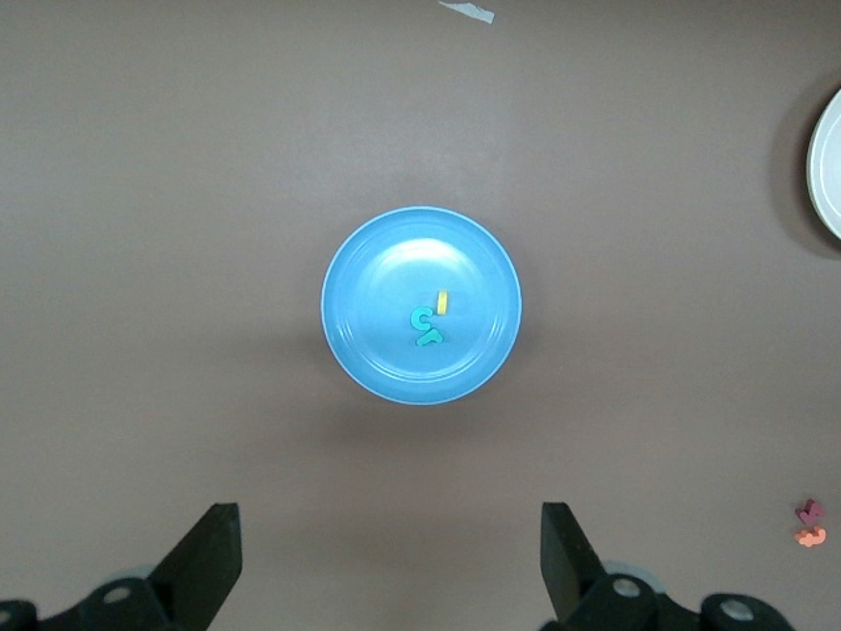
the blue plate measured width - 199 mm.
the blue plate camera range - 525 mm.
